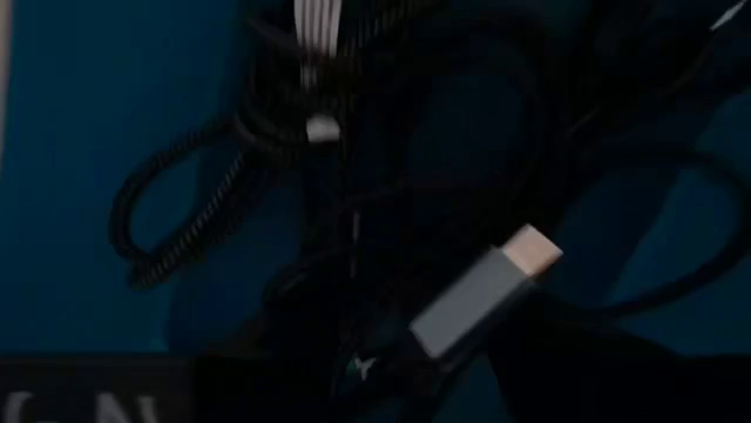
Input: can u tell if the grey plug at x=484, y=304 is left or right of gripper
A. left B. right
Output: B
